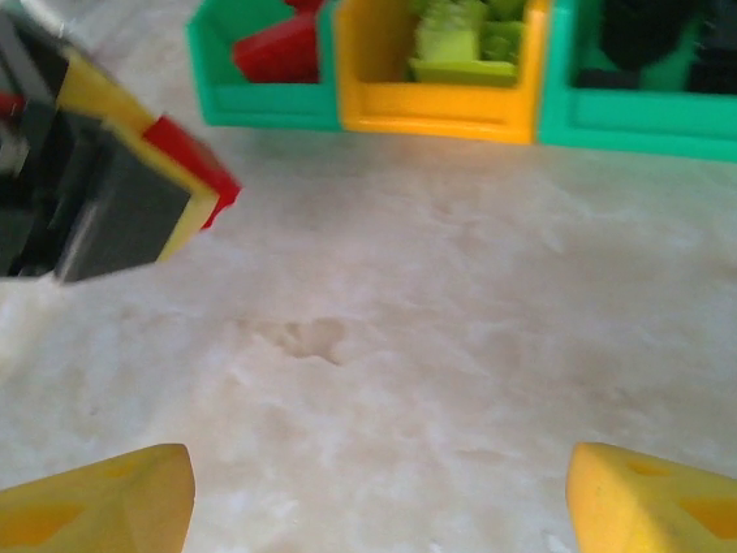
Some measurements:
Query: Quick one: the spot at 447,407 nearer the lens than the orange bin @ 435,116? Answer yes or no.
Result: Yes
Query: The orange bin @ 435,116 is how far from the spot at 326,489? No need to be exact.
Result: 21cm
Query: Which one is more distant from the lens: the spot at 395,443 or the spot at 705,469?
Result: The spot at 395,443
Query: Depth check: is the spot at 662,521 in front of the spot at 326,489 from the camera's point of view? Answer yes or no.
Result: Yes
